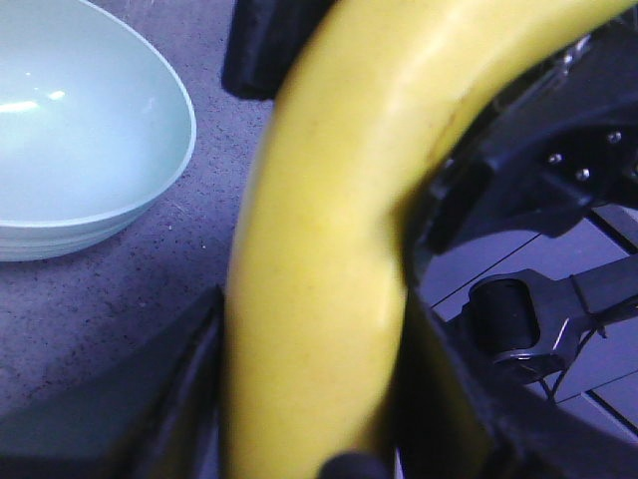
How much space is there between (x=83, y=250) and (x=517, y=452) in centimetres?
33.4

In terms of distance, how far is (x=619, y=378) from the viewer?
1.09 m

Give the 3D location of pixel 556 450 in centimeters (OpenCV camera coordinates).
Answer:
(3.0, 3.0, 6.3)

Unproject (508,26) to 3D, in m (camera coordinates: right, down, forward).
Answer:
(0.035, -0.035, 0.091)

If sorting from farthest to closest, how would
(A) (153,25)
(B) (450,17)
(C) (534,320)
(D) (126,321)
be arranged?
(A) (153,25), (C) (534,320), (D) (126,321), (B) (450,17)

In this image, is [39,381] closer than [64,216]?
Yes

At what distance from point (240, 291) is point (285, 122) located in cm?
3.5

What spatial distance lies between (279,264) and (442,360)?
3.4cm

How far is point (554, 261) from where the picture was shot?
1027 millimetres

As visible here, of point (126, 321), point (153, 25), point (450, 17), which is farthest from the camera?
point (153, 25)

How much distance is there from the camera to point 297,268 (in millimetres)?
92

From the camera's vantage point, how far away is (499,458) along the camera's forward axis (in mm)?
67

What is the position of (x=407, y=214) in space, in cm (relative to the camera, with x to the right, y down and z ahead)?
(1.7, -0.1, 9.5)

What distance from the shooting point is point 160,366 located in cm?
8.1

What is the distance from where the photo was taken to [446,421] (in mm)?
84

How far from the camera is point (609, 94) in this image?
0.337 feet

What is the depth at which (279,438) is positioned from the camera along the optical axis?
3.75 inches

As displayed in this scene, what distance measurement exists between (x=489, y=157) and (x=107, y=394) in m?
0.07

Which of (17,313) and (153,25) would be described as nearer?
(17,313)

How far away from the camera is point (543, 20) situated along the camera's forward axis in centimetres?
9.3

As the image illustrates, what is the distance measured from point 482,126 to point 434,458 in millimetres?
61

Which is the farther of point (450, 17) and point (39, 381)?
point (39, 381)
